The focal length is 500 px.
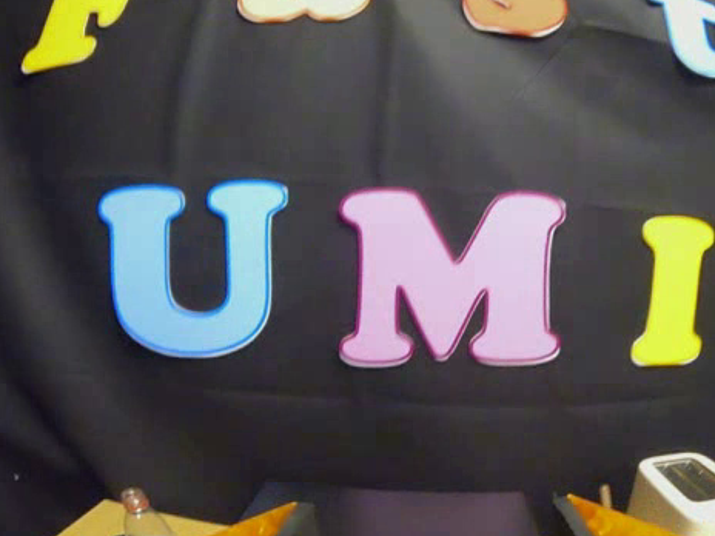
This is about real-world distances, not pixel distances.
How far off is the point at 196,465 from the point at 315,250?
491 mm

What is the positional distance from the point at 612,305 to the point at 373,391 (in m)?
0.433

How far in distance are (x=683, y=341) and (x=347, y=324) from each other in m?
0.602

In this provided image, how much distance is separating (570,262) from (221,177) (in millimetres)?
595

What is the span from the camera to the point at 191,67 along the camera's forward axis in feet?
2.553

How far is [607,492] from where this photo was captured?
2.387 feet

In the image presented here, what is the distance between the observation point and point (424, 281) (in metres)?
0.770

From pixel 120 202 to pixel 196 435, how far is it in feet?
1.553

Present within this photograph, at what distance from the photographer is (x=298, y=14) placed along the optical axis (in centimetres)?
77.6

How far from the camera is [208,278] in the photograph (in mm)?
785

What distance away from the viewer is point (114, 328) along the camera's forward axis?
31.25 inches

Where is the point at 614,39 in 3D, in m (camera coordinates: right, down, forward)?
(0.464, -0.511, 0.756)

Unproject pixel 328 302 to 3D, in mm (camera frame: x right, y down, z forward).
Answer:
(-45, 62, 778)

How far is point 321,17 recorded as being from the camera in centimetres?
77.5

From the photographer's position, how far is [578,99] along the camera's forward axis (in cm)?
76.2

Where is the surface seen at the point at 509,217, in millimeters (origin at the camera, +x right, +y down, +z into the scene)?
(240, -93, 763)

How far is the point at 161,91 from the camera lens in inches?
30.74

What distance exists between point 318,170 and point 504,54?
15.72 inches
